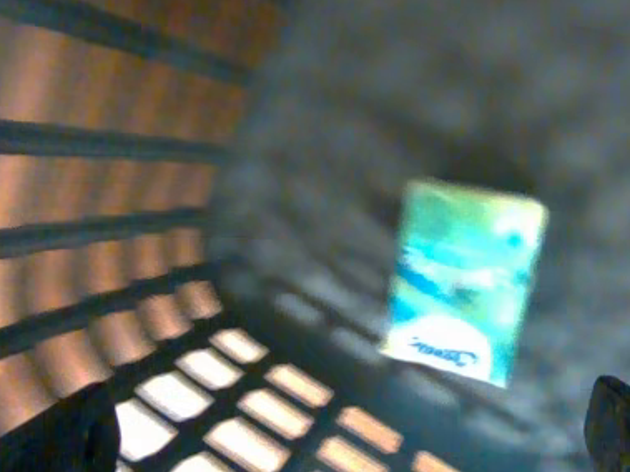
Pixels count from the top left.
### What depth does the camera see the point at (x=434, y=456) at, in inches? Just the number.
8.9

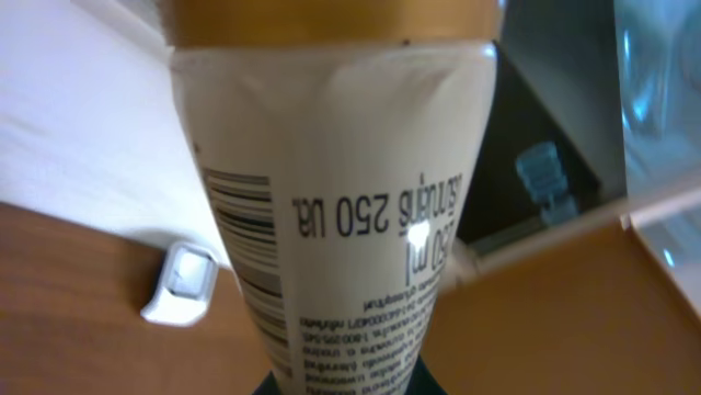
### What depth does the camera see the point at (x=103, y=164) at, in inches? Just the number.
19.5

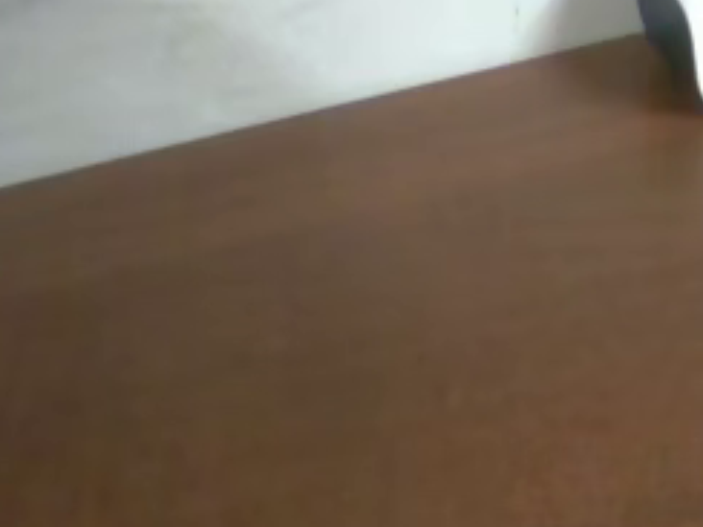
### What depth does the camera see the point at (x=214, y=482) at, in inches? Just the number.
14.0

